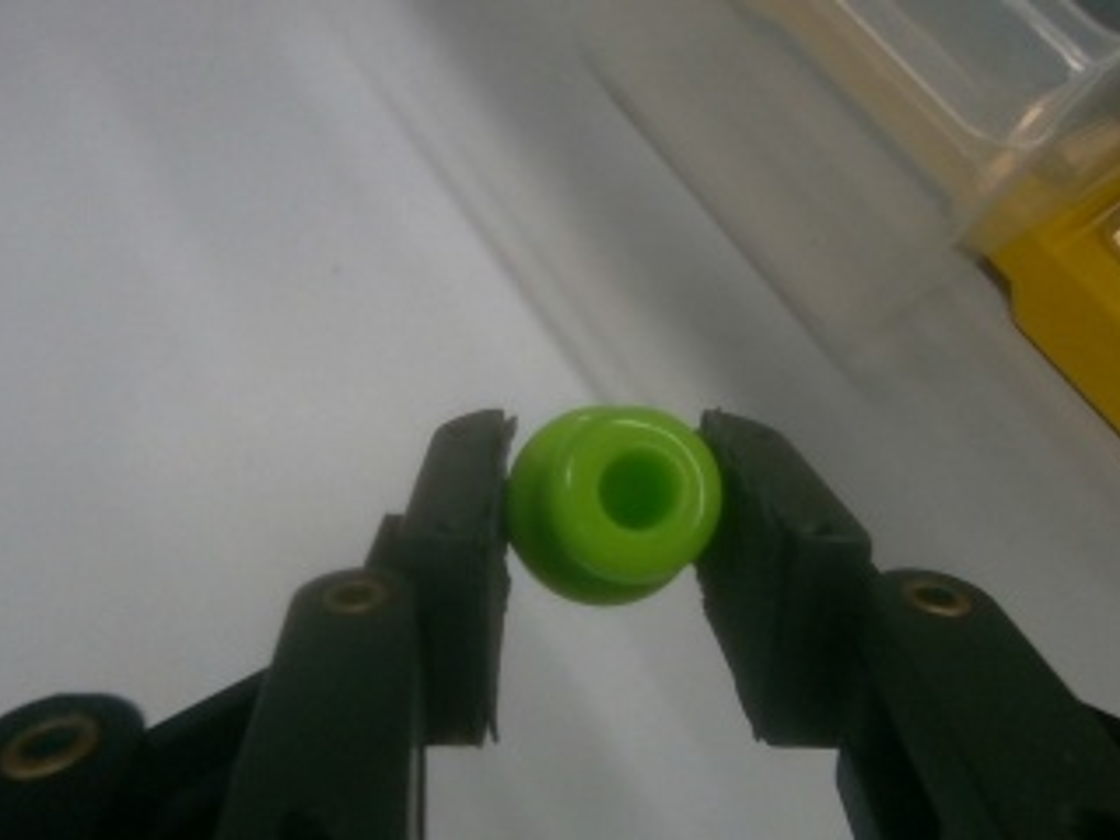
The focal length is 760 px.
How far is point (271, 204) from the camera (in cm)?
19.5
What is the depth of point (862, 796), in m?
0.067
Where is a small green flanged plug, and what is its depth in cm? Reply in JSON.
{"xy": [614, 477], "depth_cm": 8.4}
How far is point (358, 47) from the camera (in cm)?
21.9
